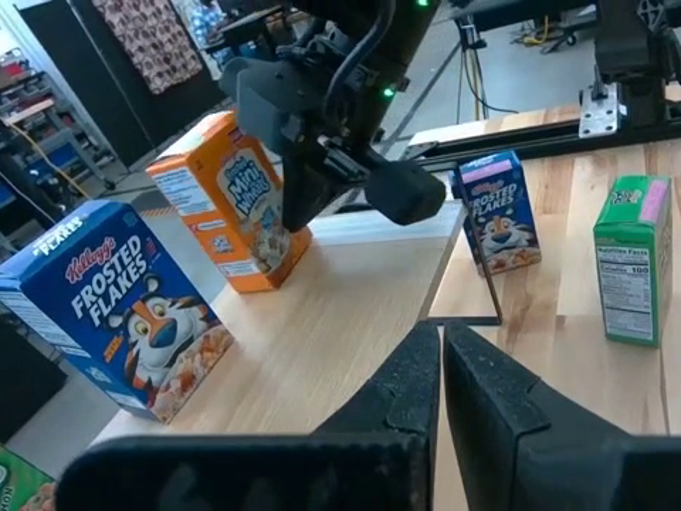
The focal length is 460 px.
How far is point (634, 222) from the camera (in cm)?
32.1
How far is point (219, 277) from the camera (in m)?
2.456
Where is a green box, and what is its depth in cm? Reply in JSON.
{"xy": [632, 229], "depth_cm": 32.1}
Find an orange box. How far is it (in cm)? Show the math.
Pixel: (213, 172)
Opposite edges: (186, 135), (289, 272)
Size in pixels = sqrt((289 - 186)**2 + (272 - 135)**2) = 171 px
Real size ~ 12.8 cm
Depth = focal length * real size / size in pixels = 460 * 12.8 / 171 = 34.4 cm
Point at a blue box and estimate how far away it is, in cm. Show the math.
Pixel: (92, 284)
Opposite edges: (42, 234), (205, 376)
Size in pixels = sqrt((205 - 42)**2 + (376 - 234)**2) = 216 px
Real size ~ 12.6 cm
Depth = focal length * real size / size in pixels = 460 * 12.6 / 216 = 26.8 cm
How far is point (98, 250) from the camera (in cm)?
25.0
